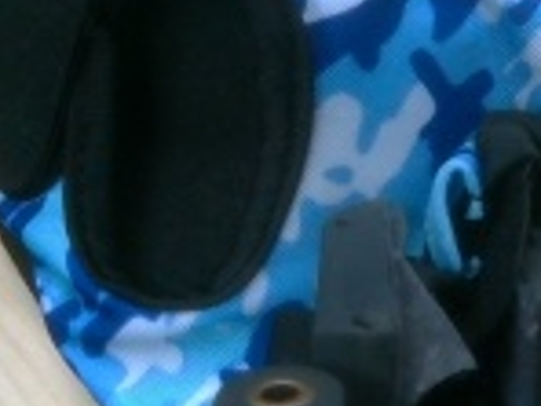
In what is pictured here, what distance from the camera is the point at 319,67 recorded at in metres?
0.09

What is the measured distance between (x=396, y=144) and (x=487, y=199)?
13mm

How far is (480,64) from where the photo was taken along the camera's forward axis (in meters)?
0.09

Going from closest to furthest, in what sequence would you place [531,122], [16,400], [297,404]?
[297,404], [531,122], [16,400]

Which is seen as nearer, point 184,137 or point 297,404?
point 297,404

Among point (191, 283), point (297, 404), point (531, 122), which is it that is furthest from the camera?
point (191, 283)

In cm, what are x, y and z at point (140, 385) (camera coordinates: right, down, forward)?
(-1.9, 2.7, 12.2)

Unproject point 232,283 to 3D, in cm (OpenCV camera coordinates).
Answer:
(-0.4, 1.0, 9.8)

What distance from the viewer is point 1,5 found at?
12.2 cm

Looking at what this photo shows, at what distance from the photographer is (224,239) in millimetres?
96

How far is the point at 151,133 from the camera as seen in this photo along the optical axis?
0.346 ft

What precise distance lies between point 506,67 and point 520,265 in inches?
0.91

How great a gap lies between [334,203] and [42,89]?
0.167ft

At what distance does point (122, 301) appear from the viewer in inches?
4.85

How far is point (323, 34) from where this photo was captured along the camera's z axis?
8.7 centimetres

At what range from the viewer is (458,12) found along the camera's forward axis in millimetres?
85

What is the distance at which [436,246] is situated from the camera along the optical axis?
0.09 metres

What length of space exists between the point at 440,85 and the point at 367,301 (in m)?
0.03

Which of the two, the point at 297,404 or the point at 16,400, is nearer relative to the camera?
the point at 297,404

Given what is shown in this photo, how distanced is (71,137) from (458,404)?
68 mm

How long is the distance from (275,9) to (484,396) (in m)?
0.05

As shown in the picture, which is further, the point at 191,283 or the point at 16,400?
the point at 16,400

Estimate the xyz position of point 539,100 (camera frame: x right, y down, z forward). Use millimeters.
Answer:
(31, -12, 87)
